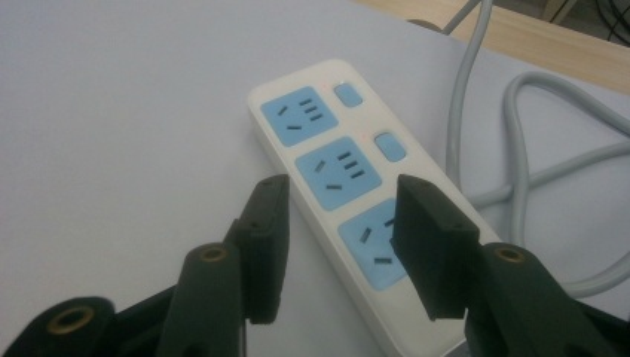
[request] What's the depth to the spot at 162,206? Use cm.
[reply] 18.5cm.
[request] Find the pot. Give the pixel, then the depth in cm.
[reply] I can't find the pot in this picture.
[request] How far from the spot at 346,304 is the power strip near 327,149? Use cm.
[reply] 8.0cm.
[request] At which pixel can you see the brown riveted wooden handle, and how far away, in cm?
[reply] I can't find the brown riveted wooden handle in this picture.
